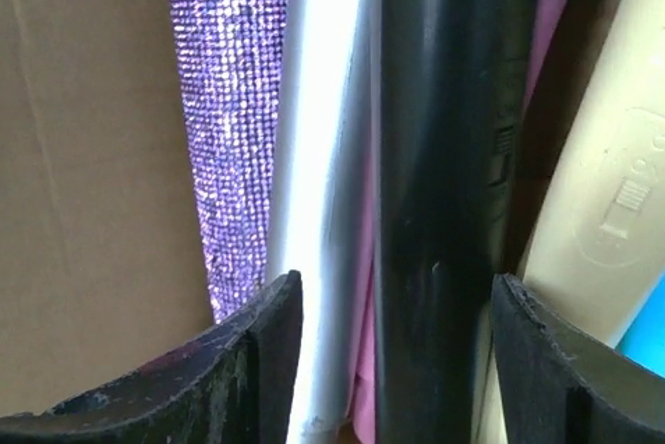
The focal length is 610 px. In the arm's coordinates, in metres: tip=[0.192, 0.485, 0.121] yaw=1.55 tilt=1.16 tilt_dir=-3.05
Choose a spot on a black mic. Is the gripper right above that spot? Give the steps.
Black mic: at (428, 143)
Where the gripper would land: (400, 287)
Gap right in the image ~ 0.013 m
Gap up in the image ~ 0.027 m
Image right, in the arm's axes = (cos(yaw), sin(yaw)) = (cos(1.55), sin(1.55)) = (0.021, 1.000)
Image up, in the arm's axes = (-sin(yaw), cos(yaw)) = (-1.000, 0.021)
Move = gap right * image right + gap up * image up = 0.013 * (0.021, 1.000) + 0.027 * (-1.000, 0.021) = (-0.027, 0.014) m
Target = tip + move = (0.192, 0.485) + (-0.027, 0.014) = (0.165, 0.499) m
Length of the move = sqrt((-0.027)**2 + 0.014**2) = 0.030 m
Lined up (within 0.02 m)? 0.030 >= 0.02, so no
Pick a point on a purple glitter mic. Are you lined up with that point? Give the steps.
Purple glitter mic: at (226, 73)
Where the gripper would land: (400, 287)
Gap right in the image ~ -0.051 m
Gap up in the image ~ 0.063 m
Image right, in the arm's axes = (cos(yaw), sin(yaw)) = (cos(1.55), sin(1.55)) = (0.021, 1.000)
Image up, in the arm's axes = (-sin(yaw), cos(yaw)) = (-1.000, 0.021)
Move = gap right * image right + gap up * image up = -0.051 * (0.021, 1.000) + 0.063 * (-1.000, 0.021) = (-0.064, -0.050) m
Target = tip + move = (0.192, 0.485) + (-0.064, -0.050) = (0.128, 0.435) m
Length of the move = sqrt((-0.064)**2 + (-0.050)**2) = 0.081 m
Lined up (within 0.02 m)? 0.081 >= 0.02, so no
